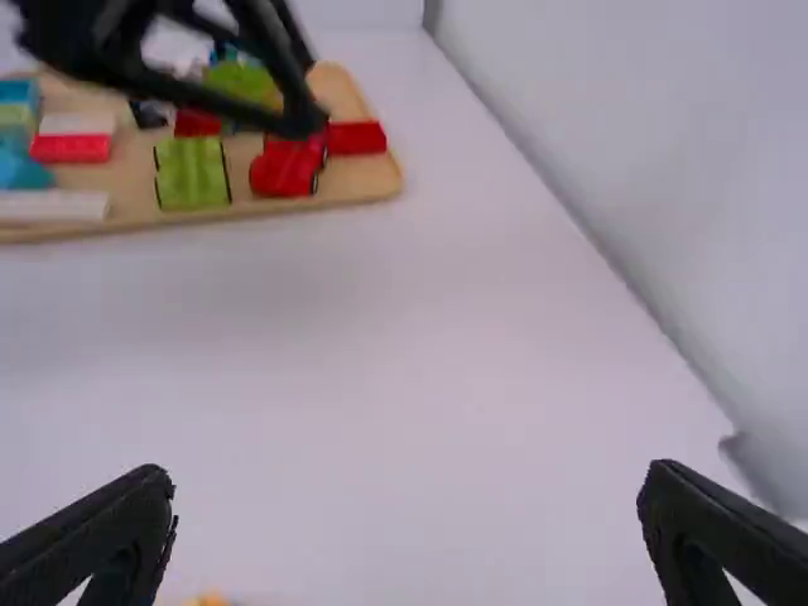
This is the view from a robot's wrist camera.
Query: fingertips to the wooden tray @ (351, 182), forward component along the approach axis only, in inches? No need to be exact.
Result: about 17 inches
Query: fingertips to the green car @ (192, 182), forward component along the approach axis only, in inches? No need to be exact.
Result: about 15 inches
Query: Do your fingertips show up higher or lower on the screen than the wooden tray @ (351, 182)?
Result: lower
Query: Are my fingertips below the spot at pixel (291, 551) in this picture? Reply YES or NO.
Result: NO
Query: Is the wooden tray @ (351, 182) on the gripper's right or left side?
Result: left
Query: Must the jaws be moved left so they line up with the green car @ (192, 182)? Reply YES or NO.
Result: YES
